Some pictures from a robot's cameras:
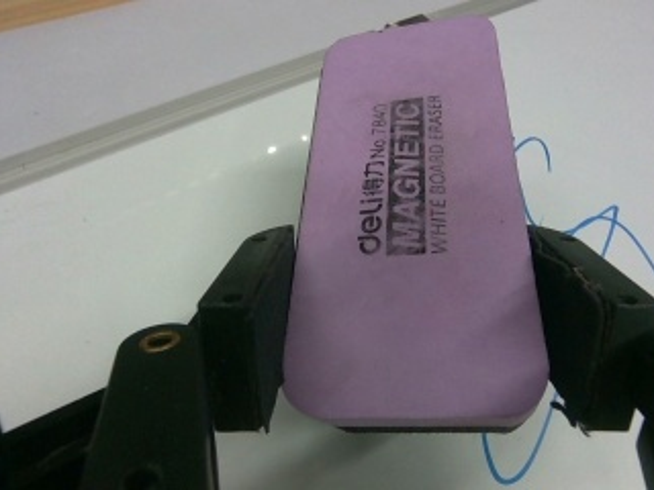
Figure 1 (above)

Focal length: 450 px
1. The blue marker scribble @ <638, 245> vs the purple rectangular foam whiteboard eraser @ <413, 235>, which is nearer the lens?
The purple rectangular foam whiteboard eraser, I think.
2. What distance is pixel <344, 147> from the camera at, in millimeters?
About 97 millimetres from the camera.
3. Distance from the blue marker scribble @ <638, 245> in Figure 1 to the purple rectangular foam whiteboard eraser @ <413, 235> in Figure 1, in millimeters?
About 137 millimetres.
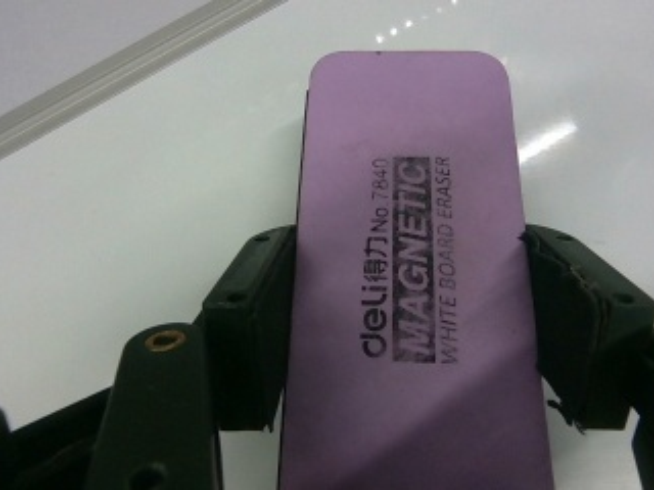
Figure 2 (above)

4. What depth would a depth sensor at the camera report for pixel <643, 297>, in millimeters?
Pixel <643, 297> sits about 63 millimetres away.
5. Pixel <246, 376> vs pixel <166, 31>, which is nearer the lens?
Pixel <246, 376>, I think.
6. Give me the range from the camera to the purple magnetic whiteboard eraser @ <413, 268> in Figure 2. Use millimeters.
Depth: 85 millimetres.
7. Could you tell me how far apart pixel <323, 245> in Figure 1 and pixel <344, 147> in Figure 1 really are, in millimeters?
It's about 23 millimetres.
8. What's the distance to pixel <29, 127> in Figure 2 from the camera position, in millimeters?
Close to 173 millimetres.
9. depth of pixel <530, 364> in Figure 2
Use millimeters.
That's 78 millimetres.
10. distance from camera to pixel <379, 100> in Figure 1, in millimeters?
It's 102 millimetres away.
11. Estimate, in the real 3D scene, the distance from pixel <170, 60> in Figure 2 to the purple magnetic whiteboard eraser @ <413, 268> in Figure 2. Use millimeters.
It's about 135 millimetres.
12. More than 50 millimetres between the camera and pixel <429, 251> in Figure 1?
Yes
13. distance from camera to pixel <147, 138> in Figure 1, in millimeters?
Its depth is about 200 millimetres.
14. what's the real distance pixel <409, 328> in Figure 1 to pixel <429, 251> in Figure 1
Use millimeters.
They're about 15 millimetres apart.
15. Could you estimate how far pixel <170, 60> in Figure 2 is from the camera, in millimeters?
Looks like 171 millimetres.
